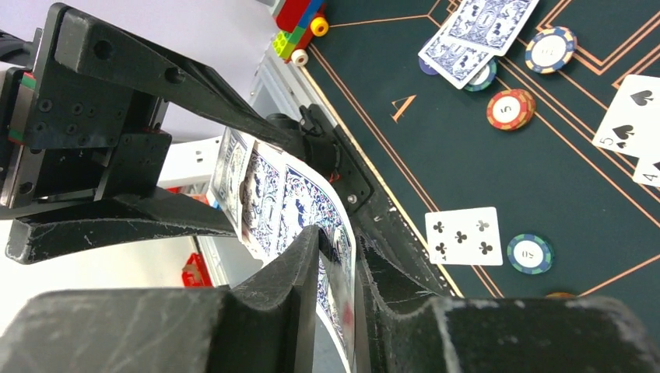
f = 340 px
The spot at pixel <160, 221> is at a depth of 19.1 cm.
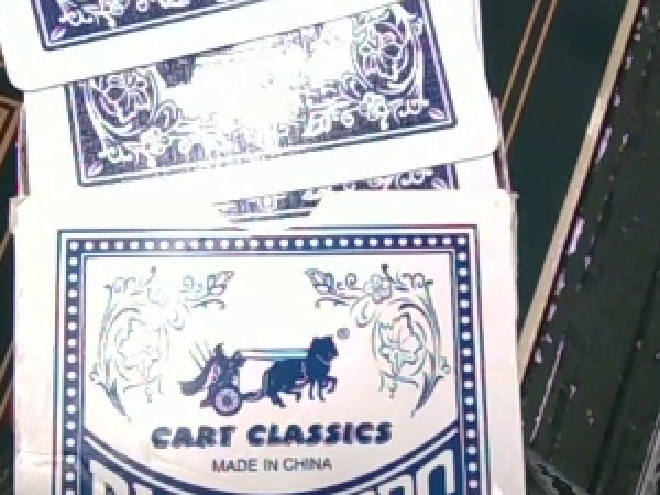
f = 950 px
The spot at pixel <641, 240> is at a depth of 42.9 cm.
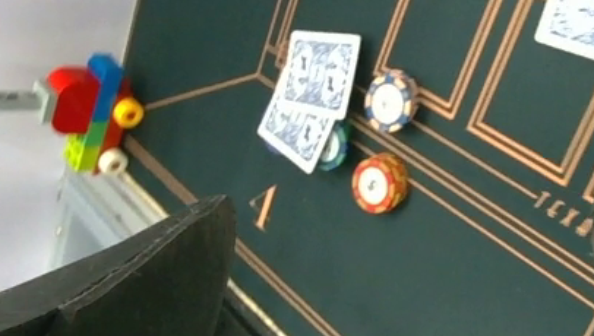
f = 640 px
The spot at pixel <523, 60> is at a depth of 38.2 cm.
